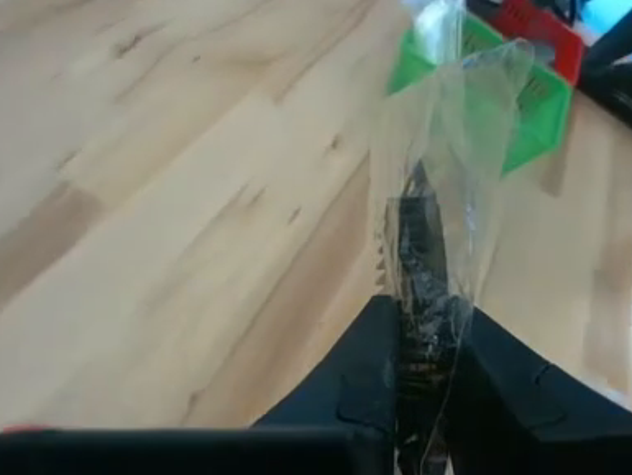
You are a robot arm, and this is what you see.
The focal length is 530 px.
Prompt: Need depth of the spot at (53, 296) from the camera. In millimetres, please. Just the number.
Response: 274

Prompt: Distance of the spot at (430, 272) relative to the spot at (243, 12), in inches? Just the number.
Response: 16.1

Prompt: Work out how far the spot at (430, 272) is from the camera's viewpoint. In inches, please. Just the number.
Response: 3.7

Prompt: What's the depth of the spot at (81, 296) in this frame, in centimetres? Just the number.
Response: 27.8

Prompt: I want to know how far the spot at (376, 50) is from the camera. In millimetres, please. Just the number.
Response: 488

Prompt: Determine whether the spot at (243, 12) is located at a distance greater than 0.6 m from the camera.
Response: no

